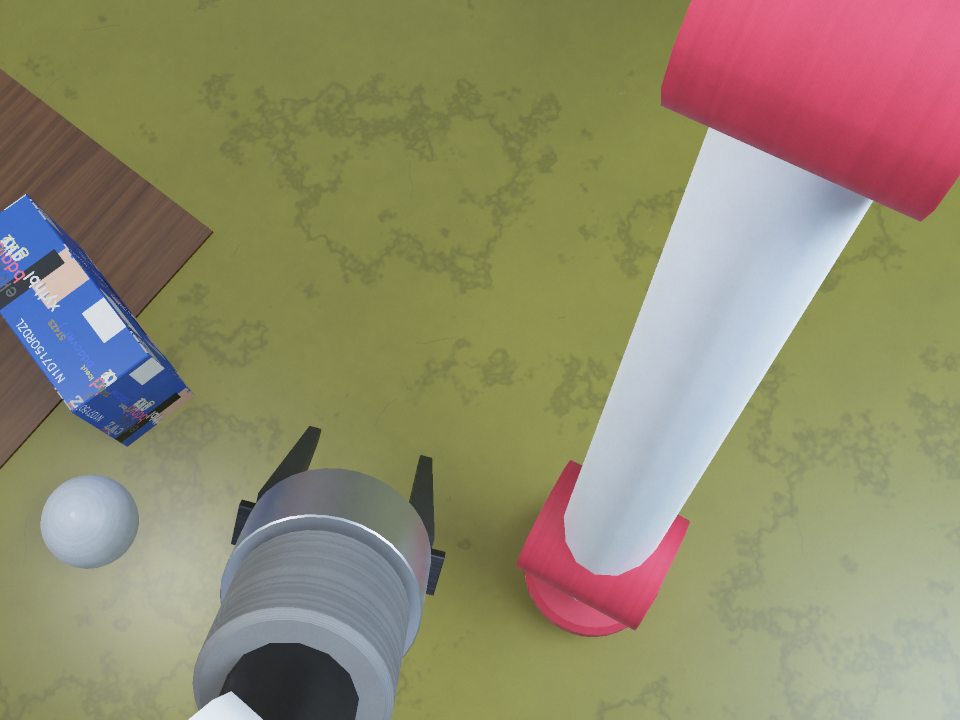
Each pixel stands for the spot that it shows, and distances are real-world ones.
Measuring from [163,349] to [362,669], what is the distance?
414 mm

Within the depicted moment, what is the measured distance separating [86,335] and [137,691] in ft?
0.720

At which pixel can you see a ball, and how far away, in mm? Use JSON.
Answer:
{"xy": [89, 521], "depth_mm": 672}

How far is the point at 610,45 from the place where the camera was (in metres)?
0.808

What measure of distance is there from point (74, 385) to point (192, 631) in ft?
0.559

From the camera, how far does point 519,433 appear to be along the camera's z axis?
73.2cm

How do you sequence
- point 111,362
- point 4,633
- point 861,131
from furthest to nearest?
point 4,633 > point 111,362 > point 861,131

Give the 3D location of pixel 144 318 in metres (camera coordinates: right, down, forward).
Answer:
(-0.224, -0.028, 0.765)

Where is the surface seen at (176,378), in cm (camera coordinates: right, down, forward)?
(-18.8, 1.1, 70.9)

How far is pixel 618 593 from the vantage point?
558mm

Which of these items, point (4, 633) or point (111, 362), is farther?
point (4, 633)

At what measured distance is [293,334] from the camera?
2.485ft

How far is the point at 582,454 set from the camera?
72.6 cm

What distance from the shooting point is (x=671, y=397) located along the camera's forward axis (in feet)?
1.282

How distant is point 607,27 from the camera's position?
812 mm

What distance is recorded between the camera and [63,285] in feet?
2.199

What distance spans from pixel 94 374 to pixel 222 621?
0.968ft

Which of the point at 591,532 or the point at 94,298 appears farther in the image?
the point at 94,298
